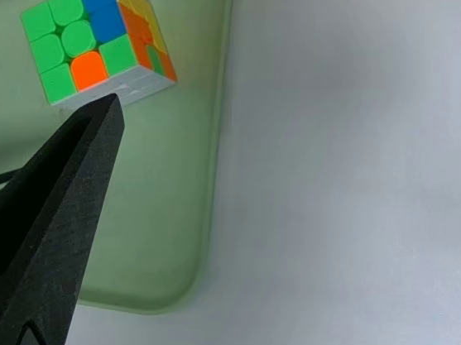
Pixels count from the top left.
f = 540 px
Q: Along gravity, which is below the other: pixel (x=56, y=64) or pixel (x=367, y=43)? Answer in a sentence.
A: Pixel (x=367, y=43) is lower.
